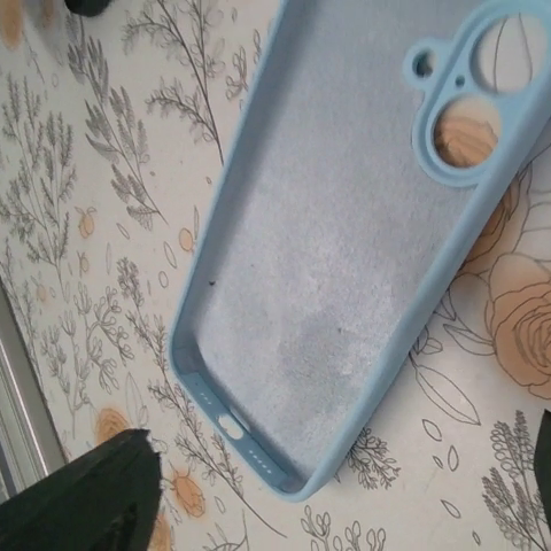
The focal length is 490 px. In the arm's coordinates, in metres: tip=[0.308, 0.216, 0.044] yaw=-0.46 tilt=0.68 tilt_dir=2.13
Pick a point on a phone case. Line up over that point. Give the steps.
Phone case: pixel (346, 223)
Spot straight below the gripper: (443, 398)
Gap right in the image ≈ -0.029 m
Gap up in the image ≈ 0.045 m
Image right, in the arm's axes = (cos(yaw), sin(yaw)) = (cos(-0.46), sin(-0.46)) = (0.896, -0.444)
Image up, in the arm's axes = (-sin(yaw), cos(yaw)) = (0.444, 0.896)
Move = gap right × image right + gap up × image up = -0.029 × (0.896, -0.444) + 0.045 × (0.444, 0.896) = (-0.006, 0.053) m
Target = tip + move = (0.308, 0.216) + (-0.006, 0.053) = (0.302, 0.269) m
Distance to move = √((-0.006)² + 0.053²) = 0.053 m
Already lined up (within 0.02 m)? 0.053 ≥ 0.02, so no
